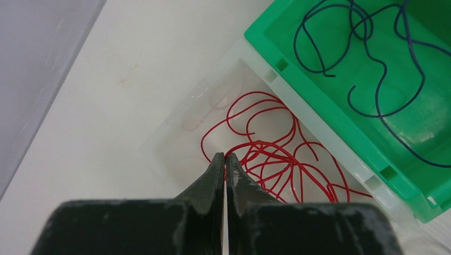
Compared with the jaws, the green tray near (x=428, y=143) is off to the right.
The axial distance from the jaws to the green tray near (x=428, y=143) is 1.0in.
